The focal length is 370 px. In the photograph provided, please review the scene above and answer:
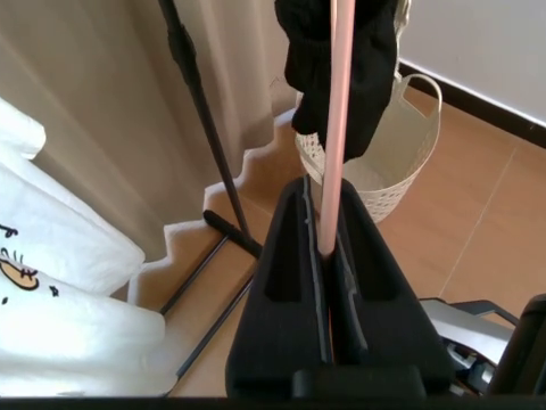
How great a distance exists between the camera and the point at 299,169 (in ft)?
4.532

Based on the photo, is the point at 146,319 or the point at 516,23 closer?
the point at 146,319

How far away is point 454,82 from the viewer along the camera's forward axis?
4.482 ft

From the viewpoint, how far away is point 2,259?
43.7 centimetres

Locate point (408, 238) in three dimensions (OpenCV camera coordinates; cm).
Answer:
(45.6, 11.1, 120.8)

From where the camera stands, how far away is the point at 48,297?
47.4cm

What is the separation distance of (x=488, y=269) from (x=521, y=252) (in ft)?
0.423

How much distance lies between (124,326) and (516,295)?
1.090 metres

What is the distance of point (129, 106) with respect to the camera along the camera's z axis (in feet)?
2.639

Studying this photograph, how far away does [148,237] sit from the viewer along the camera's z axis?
1079 mm

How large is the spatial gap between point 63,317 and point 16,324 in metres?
0.069

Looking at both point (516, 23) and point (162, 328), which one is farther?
point (516, 23)

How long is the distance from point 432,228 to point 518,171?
1.305ft

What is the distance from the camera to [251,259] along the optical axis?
1212 millimetres

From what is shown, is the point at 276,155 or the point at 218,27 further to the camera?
the point at 276,155

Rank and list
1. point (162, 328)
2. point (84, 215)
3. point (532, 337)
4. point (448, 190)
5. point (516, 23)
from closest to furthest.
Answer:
point (532, 337) < point (84, 215) < point (162, 328) < point (516, 23) < point (448, 190)

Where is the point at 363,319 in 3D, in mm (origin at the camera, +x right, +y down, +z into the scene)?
(20, 25, 79)

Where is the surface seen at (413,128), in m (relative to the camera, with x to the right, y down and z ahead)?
(0.442, -0.241, 1.132)

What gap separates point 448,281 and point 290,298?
47.02 inches

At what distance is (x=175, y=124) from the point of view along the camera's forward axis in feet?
3.267

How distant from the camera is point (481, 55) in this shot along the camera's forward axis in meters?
1.224

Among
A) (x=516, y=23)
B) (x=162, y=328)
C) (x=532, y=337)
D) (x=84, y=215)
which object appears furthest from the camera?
(x=516, y=23)

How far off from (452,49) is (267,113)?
27.43 inches
